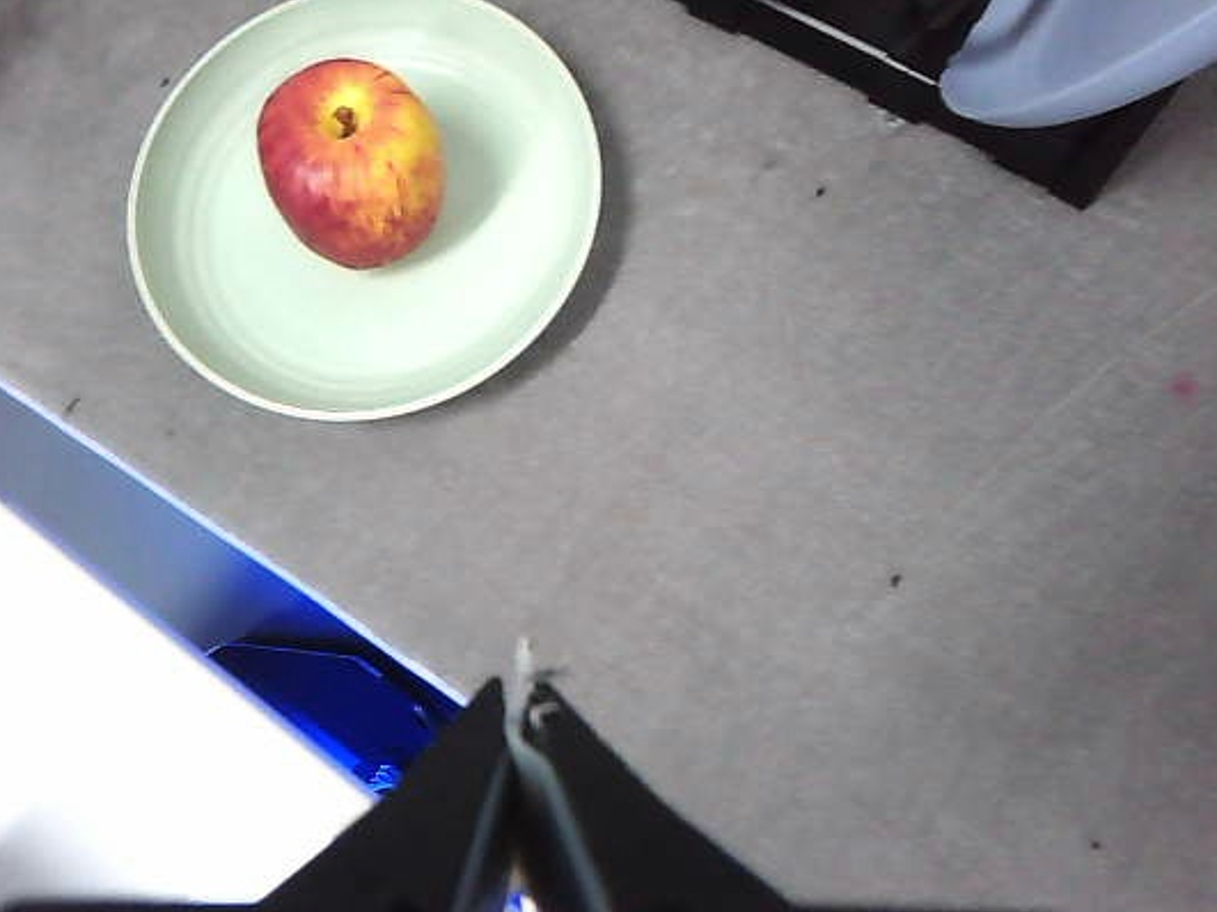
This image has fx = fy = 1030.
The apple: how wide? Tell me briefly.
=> 6.7 cm
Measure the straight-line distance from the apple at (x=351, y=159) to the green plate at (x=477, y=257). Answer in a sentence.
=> It's about 7.4 cm.
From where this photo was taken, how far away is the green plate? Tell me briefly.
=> Around 43.7 cm.
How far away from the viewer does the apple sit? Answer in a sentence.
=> The apple sits about 38.2 cm away.
